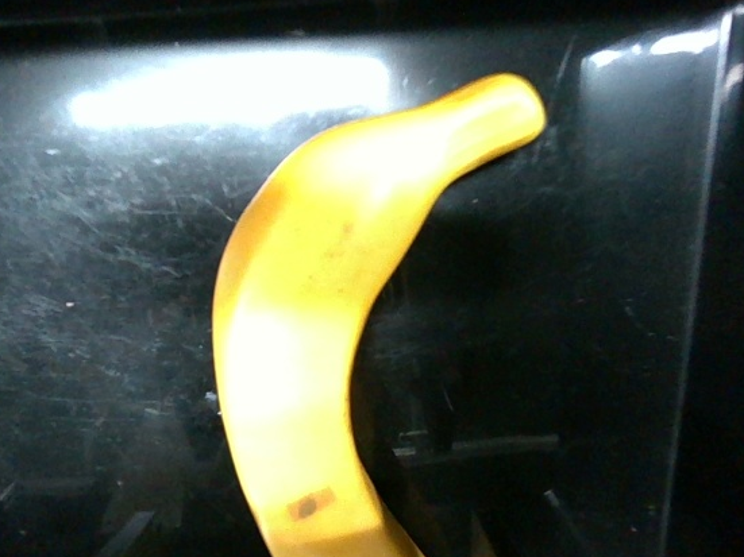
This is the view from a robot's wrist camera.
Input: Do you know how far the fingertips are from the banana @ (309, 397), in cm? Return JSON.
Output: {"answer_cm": 6.0}
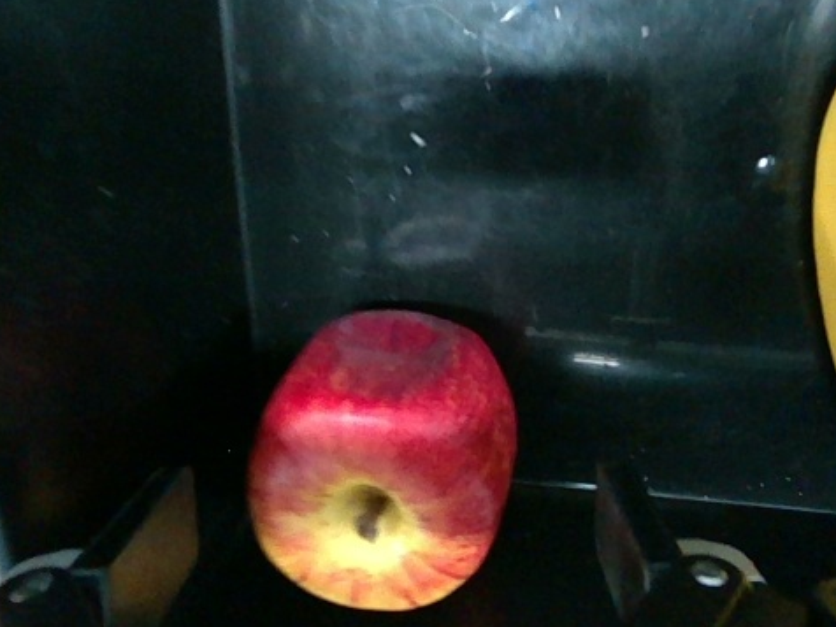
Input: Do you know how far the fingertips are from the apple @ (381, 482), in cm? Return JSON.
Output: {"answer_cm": 1.3}
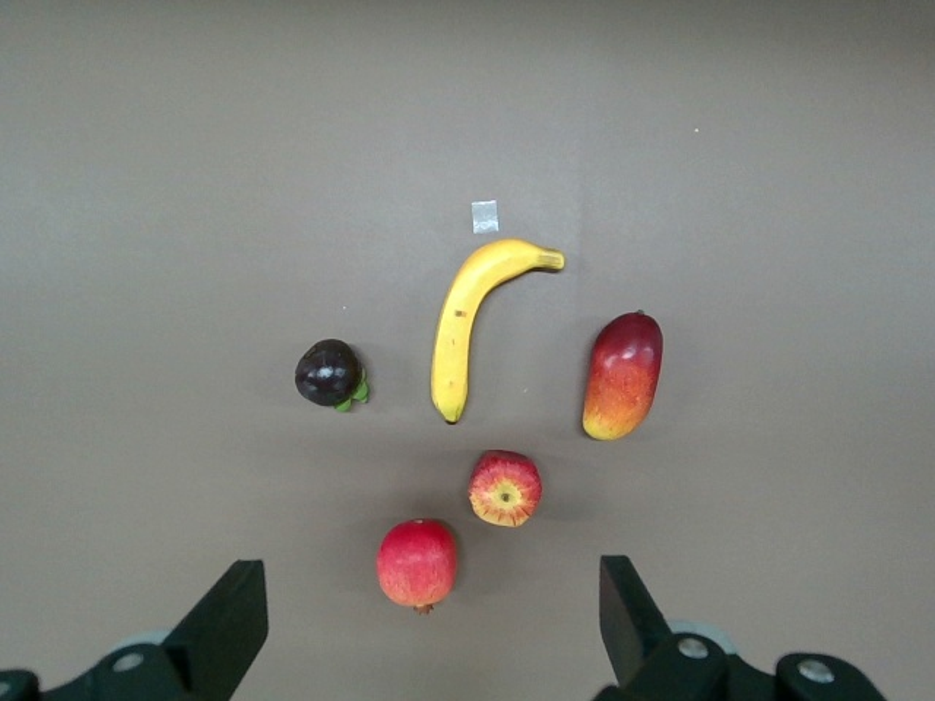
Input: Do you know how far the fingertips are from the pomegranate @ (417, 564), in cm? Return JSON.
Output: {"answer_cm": 36.7}
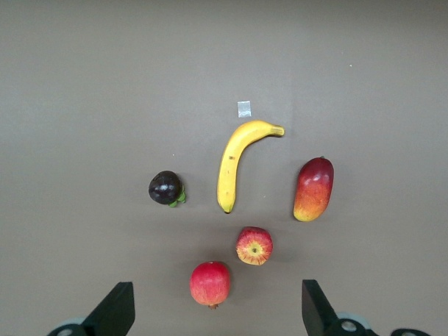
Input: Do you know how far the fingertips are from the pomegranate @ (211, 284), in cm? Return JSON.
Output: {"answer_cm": 36.7}
